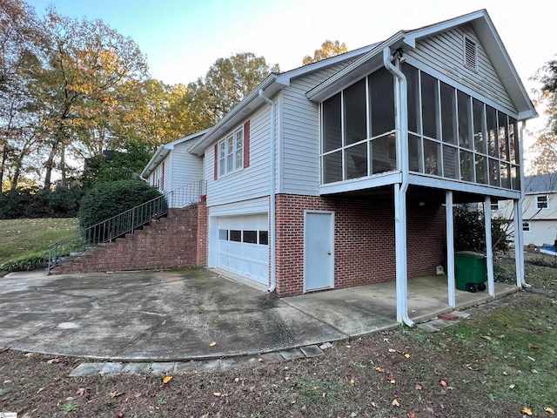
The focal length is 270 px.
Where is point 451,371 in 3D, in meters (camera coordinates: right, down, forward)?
(2.24, 2.10, 3.53)

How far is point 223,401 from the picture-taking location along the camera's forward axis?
2.84m

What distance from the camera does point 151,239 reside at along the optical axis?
1020 cm

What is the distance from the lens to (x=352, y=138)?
21.3ft

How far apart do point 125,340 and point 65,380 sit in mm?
1015

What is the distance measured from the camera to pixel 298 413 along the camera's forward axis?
271 cm

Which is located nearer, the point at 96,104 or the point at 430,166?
the point at 430,166

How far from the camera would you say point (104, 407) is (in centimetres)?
271

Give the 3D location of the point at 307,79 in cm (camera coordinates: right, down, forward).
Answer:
(79, -349, 735)

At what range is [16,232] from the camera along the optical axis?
45.5 ft

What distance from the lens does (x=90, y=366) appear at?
11.3 ft

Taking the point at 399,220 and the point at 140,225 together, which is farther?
the point at 140,225

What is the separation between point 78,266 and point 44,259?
1.85 meters

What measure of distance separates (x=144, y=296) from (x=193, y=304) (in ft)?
4.91

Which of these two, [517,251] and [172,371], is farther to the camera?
[517,251]

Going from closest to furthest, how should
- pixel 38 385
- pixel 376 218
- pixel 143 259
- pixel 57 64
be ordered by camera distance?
pixel 38 385
pixel 376 218
pixel 143 259
pixel 57 64

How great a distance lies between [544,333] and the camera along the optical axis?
4797mm

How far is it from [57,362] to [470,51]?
1086 cm

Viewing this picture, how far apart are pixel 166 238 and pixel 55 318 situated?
5.48m

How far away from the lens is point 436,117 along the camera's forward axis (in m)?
6.04

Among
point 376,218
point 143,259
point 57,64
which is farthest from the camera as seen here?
point 57,64

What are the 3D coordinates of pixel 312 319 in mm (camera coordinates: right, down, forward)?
(646, 2070, 5113)

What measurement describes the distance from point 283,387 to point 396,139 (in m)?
4.56
